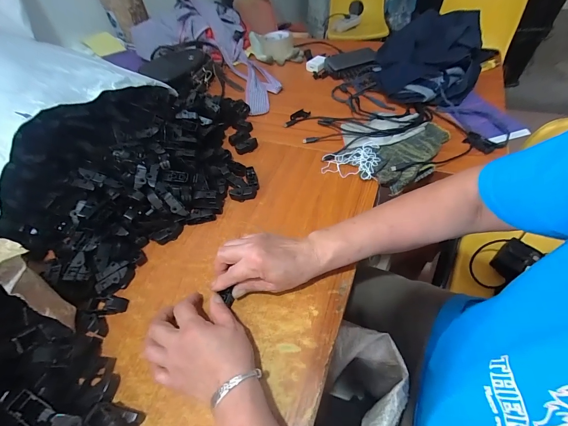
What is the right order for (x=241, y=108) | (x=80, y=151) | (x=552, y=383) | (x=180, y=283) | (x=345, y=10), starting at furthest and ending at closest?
(x=345, y=10) > (x=241, y=108) > (x=80, y=151) > (x=180, y=283) > (x=552, y=383)

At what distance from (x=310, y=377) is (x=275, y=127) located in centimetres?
47.8

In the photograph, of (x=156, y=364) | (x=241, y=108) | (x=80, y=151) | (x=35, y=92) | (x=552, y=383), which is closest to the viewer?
(x=552, y=383)

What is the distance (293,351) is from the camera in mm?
345

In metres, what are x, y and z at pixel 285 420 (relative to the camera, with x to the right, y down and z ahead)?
(0.002, 0.223, 0.308)

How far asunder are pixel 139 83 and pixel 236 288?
0.44m

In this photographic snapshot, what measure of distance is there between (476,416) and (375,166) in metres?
0.36

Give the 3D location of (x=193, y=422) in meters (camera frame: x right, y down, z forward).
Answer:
(-0.099, 0.230, 0.314)

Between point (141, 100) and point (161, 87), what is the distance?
0.05 meters

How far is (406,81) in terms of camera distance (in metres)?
0.62

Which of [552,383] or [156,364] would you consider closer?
[552,383]

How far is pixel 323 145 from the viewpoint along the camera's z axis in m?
0.57

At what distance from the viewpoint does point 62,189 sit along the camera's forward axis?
488 mm

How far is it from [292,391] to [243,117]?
1.731 ft

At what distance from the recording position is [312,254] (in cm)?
36.4

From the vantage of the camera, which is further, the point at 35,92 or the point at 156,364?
the point at 35,92

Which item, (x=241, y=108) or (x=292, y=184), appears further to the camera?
(x=241, y=108)

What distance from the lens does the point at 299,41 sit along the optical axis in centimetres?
86.0

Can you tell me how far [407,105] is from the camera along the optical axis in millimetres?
613

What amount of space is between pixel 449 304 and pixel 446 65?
0.50 metres

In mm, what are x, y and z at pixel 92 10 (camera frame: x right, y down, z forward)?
(-724, -763, 1081)

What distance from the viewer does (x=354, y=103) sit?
66.2cm

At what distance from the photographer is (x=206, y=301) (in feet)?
1.30
